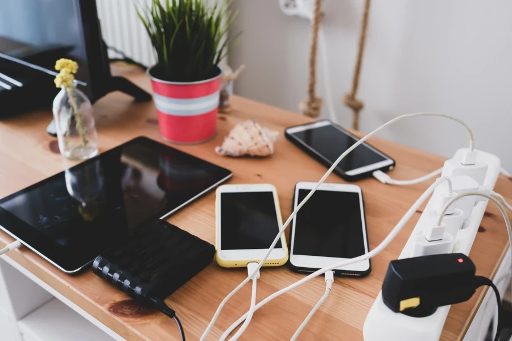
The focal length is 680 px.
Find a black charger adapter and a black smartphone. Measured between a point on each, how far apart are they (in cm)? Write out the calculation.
Black charger adapter: pixel (429, 283), depth ≈ 57.4 cm
Black smartphone: pixel (333, 146), depth ≈ 90.8 cm
Offset in the image plane ≈ 13.4 cm
Depth offset = 90.8 − 57.4 = 33.4 cm
Straight-line distance = √(offset in the image plane² + depth offset²) = √(13.4² + 33.4²) = 36.0 cm
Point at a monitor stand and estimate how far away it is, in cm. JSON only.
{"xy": [112, 88], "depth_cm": 101.1}
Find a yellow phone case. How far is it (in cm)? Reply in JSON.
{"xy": [244, 261], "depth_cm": 69.0}
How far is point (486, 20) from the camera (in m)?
1.068
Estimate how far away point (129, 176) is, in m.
0.843
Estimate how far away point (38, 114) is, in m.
1.003
